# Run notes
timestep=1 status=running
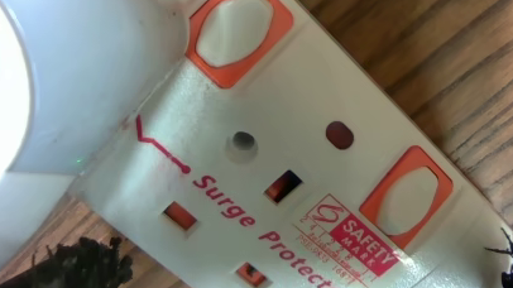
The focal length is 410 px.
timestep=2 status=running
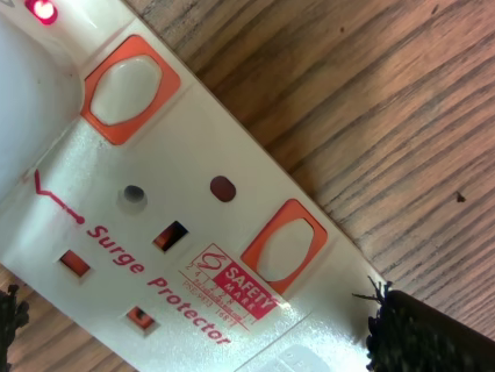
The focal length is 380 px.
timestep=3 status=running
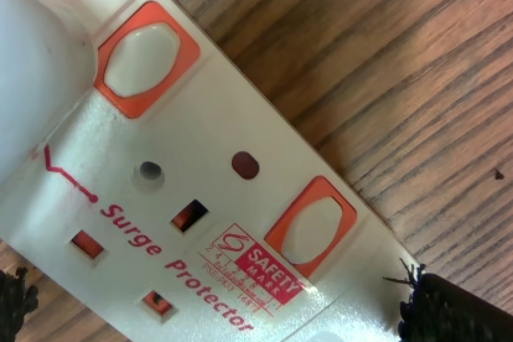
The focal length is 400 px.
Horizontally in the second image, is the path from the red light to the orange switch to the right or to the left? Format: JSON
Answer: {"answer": "right"}
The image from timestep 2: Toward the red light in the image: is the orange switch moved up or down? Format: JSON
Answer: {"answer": "up"}
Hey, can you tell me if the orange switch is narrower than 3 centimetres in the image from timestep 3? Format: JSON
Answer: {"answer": true}
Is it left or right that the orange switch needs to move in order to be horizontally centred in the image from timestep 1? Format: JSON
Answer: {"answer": "left"}
